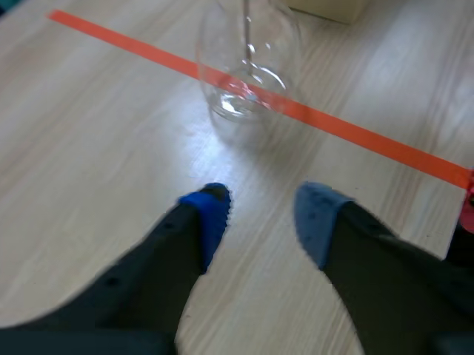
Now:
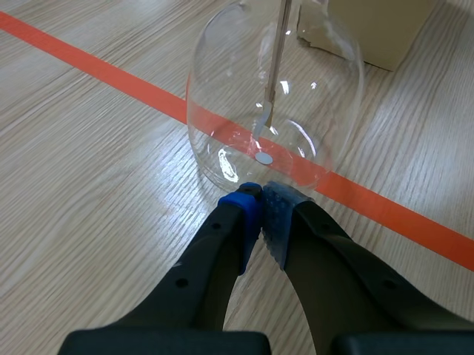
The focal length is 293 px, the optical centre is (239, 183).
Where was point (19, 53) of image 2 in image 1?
[79, 41]
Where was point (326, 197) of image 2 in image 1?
[292, 118]
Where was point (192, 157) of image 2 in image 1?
[205, 100]
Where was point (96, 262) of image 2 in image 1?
[154, 165]
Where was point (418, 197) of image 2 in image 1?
[354, 113]
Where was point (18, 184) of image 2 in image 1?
[100, 126]
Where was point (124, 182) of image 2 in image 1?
[163, 119]
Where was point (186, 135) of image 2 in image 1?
[199, 87]
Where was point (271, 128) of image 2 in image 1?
[256, 76]
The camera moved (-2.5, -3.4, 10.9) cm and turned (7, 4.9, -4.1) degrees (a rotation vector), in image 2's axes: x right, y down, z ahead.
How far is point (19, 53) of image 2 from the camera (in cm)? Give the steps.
Same point in image 1: (79, 41)
Lens distortion: small
With the camera's turn undone = (79, 41) rotated by (-7, -4.9, 4.1) degrees = (64, 66)
Disparity in x = 64 − 19 = 45 px
Pixels from centre = 64 − 239 = -175 px
Depth = (focal length × move right − pixels from centre × move ahead) / disparity = (293 × (-2.5) − (-175) × 10.9) / 45 = (-732.5 − (-1907.5)) / 45 = 1175 / 45 = 26.1 cm
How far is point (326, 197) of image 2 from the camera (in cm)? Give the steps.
Same point in image 1: (292, 118)
Lens distortion: small
With the camera's turn undone = (292, 118) rotated by (-7, -4.9, 4.1) degrees = (269, 158)
Disparity in x = 269 − 326 = -57 px
Pixels from centre = 269 − 239 = 30 px
Depth = (focal length × move right − pixels from centre × move ahead) / disparity = (293 × (-2.5) − 30 × 10.9) / (-57) = (-732.5 − 327) / (-57) = -1059.5 / (-57) = 18.6 cm
